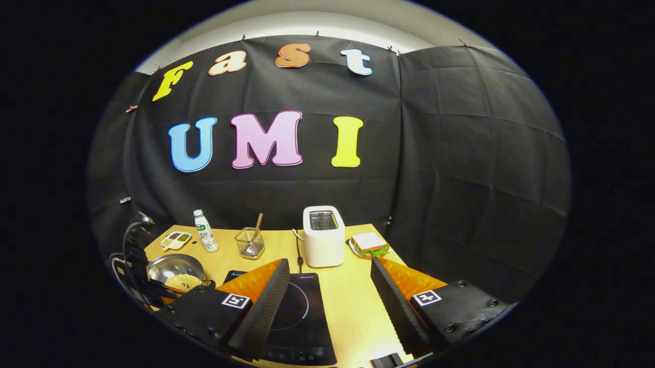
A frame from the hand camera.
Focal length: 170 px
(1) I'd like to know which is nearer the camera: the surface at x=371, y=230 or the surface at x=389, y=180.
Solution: Looks like the surface at x=371, y=230.
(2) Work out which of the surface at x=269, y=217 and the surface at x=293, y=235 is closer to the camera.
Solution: Closer: the surface at x=293, y=235
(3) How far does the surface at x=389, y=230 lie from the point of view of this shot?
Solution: Approximately 108.2 centimeters.
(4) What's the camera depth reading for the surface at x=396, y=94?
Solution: Somewhere near 87.0 centimeters.
